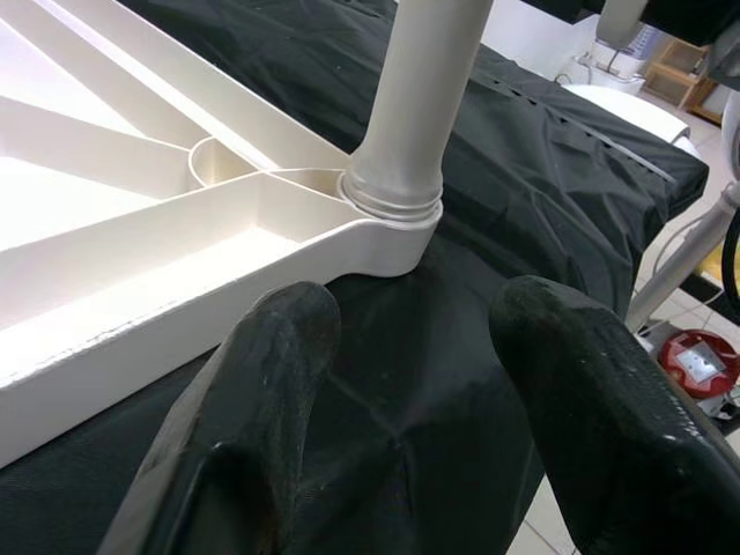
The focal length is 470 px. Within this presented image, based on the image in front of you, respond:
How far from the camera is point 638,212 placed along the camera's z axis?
41.0 cm

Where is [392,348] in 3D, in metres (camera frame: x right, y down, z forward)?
(0.007, 0.031, 0.204)

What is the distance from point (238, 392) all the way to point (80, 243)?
0.121 m

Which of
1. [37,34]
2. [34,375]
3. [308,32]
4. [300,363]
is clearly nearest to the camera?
[300,363]

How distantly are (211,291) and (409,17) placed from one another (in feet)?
0.379

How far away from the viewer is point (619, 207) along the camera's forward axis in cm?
40.8

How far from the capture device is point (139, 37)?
0.280m

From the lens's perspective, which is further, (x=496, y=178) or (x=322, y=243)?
(x=496, y=178)

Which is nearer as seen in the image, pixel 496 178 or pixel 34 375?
pixel 34 375

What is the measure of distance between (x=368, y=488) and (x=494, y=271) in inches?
5.71

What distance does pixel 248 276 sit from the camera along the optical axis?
0.157 meters

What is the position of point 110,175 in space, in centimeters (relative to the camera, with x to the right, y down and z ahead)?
(-11.6, -4.4, 20.4)

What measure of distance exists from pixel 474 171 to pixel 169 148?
0.224 m

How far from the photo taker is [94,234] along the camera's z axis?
0.499 ft

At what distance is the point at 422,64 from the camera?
0.171m

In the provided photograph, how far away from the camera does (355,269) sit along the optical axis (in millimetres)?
218

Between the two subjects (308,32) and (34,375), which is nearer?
(34,375)

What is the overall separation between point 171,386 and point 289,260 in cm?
5.8

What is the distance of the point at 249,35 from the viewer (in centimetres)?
42.1

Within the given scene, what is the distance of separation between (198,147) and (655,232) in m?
0.386

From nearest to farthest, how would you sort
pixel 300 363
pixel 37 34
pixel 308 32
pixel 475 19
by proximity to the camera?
pixel 300 363 → pixel 475 19 → pixel 37 34 → pixel 308 32

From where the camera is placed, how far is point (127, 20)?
0.281 meters

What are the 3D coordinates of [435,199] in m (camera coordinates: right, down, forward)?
(0.027, -0.035, 0.217)
